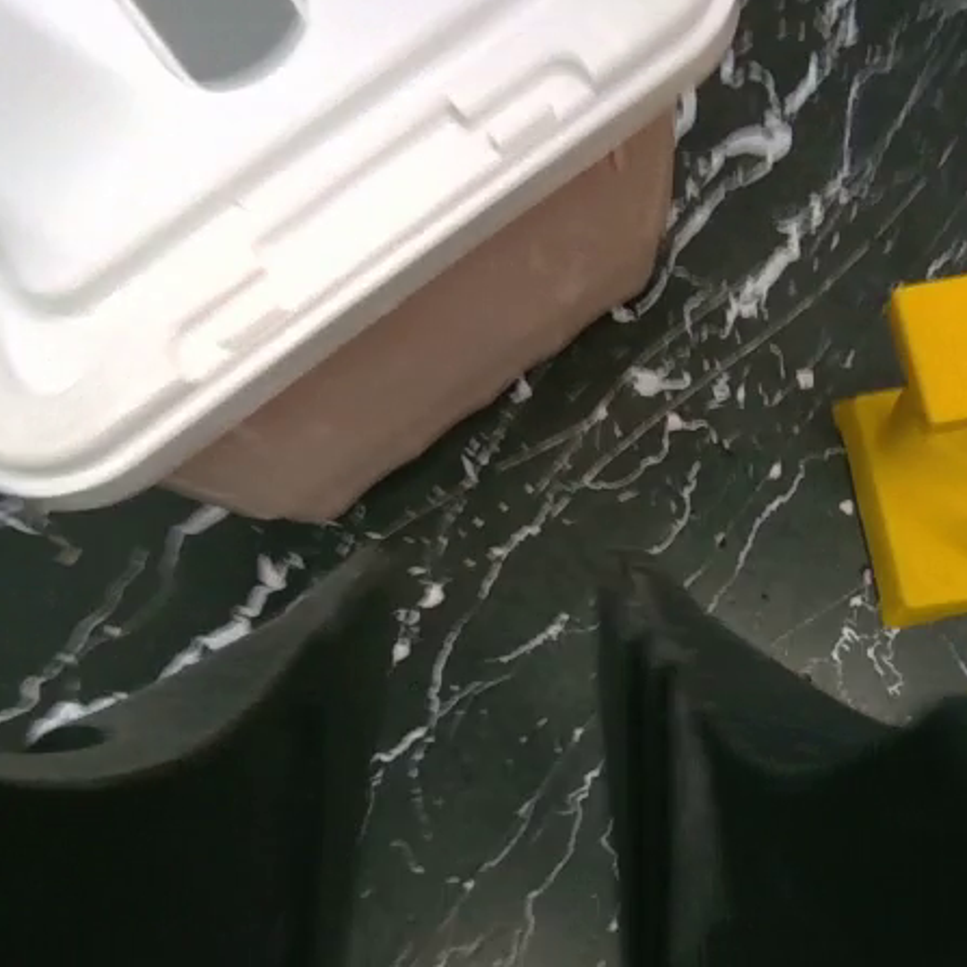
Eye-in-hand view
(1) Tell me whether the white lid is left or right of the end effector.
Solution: Left.
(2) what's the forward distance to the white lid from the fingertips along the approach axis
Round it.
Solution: 9 centimetres.
